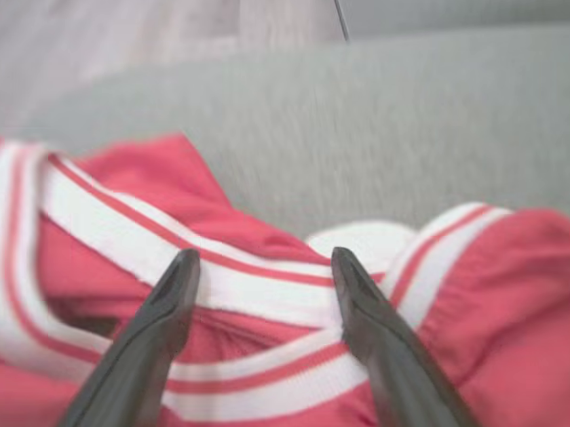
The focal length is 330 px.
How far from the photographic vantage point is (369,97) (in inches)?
7.64

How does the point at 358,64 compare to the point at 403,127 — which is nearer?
the point at 403,127

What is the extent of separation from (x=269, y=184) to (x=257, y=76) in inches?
3.91

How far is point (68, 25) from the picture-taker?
120.4 centimetres

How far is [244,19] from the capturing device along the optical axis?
1.112m

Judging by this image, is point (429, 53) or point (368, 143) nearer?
point (368, 143)

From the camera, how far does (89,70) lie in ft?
3.283

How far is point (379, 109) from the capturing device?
7.29 inches

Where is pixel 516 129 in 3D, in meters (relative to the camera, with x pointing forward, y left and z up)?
(0.165, -0.111, 0.040)

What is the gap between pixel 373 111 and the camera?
0.185 meters

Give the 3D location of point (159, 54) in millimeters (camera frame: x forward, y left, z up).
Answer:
(1016, 385, 489)

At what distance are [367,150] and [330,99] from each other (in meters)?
0.049

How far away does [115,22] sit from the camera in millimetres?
1181

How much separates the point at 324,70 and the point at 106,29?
1.275 meters

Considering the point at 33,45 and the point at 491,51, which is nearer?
the point at 491,51

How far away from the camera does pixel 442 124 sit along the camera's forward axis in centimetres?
17.2

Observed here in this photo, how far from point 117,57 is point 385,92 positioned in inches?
43.53
